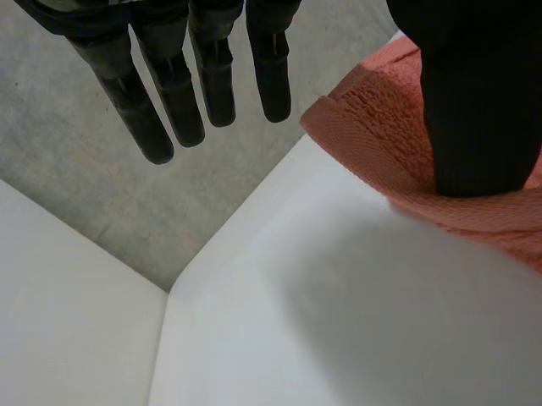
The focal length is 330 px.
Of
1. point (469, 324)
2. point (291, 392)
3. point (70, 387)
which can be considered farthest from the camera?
point (70, 387)

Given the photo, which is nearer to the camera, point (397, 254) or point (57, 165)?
point (397, 254)

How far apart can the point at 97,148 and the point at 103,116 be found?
48 millimetres

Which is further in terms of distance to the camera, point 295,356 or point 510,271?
point 295,356

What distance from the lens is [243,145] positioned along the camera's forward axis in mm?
530

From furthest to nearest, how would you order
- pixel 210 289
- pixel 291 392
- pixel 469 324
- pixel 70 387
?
pixel 210 289, pixel 70 387, pixel 291 392, pixel 469 324

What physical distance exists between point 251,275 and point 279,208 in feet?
0.317

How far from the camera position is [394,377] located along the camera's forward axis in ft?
0.473

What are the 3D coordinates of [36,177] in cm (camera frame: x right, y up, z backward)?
(-34.3, 4.2, -48.1)

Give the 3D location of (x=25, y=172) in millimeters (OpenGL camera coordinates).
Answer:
(-356, 48, -476)

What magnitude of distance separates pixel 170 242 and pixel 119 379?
9.67 inches

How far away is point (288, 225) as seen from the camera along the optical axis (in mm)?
343

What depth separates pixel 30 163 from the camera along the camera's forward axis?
475mm

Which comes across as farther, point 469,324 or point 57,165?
point 57,165

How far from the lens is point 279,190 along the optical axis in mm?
440

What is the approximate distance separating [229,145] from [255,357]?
0.359 m

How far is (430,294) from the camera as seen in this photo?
15.8cm

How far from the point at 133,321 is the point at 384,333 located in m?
0.349

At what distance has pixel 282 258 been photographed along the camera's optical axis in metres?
0.304

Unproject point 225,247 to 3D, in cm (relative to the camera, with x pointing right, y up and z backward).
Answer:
(-6.3, -5.7, -45.8)

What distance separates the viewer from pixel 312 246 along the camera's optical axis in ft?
0.905

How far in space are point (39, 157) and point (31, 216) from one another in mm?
89

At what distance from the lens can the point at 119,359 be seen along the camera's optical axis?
1.137ft
